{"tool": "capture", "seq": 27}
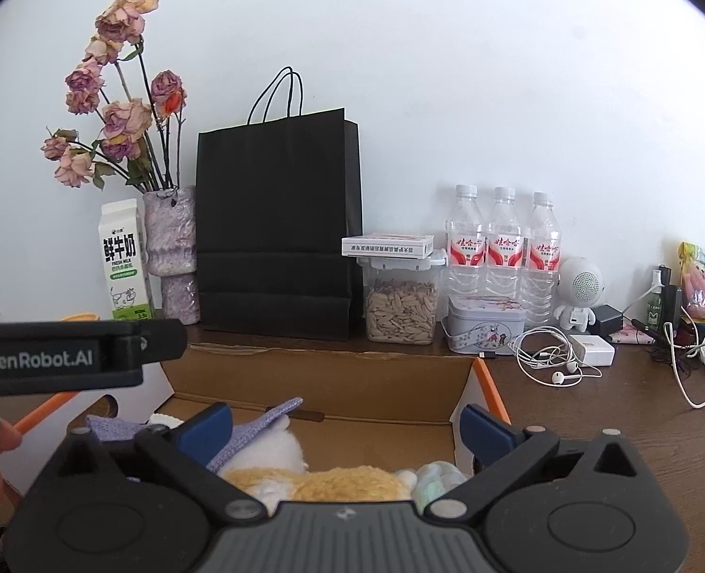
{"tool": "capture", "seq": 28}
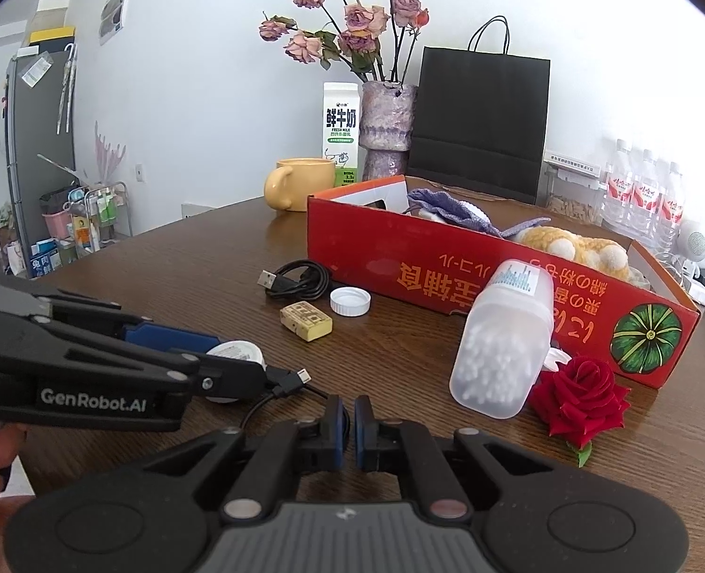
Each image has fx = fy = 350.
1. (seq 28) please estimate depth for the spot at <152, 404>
9.2 cm
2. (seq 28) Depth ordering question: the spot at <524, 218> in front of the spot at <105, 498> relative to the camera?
No
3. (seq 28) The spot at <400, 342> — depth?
23.1 cm
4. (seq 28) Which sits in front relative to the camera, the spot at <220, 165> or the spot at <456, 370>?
The spot at <456, 370>
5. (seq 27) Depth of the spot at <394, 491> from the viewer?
12.9 cm
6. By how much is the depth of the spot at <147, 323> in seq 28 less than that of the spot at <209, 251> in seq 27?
36.1 cm
